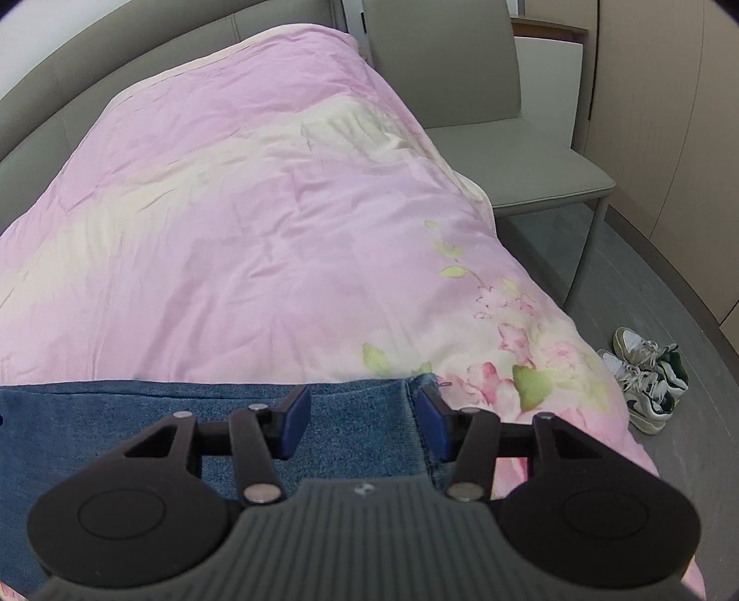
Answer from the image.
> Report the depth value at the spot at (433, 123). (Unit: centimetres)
80.0 cm
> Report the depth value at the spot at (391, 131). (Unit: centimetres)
49.0 cm
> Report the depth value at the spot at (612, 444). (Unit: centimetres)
16.3 cm
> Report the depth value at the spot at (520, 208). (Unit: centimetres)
57.2 cm
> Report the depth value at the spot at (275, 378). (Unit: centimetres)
23.1 cm
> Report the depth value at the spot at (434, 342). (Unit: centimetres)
22.9 cm
